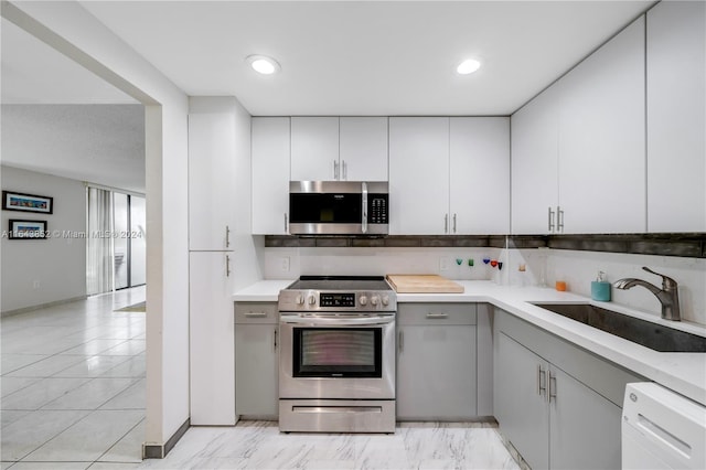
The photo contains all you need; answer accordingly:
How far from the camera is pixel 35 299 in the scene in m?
5.17

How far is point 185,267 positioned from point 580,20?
101 inches

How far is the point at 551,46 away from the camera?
150 cm

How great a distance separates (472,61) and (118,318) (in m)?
5.95

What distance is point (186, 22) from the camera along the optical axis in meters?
1.34

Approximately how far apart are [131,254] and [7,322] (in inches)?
132

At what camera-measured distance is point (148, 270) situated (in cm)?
178

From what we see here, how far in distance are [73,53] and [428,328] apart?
7.89 ft

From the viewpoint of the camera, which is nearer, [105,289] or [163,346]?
[163,346]

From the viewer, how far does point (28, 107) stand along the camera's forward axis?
9.02 feet

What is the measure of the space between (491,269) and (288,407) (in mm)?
2008

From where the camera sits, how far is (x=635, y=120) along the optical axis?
50.4 inches

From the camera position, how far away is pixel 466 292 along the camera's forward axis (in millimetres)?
2117

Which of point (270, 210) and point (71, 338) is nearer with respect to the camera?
point (270, 210)

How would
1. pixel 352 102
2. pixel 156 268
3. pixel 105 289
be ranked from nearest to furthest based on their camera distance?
pixel 156 268 → pixel 352 102 → pixel 105 289

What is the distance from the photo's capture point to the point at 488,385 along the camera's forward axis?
2.06 meters

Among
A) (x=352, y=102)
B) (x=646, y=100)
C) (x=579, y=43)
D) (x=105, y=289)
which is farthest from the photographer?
(x=105, y=289)

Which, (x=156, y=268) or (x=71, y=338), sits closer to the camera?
(x=156, y=268)

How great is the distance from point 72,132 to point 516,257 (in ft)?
15.9

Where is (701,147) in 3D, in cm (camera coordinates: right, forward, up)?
(122, 103, 31)

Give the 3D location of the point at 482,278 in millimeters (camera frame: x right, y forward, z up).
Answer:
(1196, 2721, -402)

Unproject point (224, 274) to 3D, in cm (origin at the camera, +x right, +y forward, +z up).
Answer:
(-90, 205, -27)

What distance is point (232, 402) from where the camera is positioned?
6.79 feet
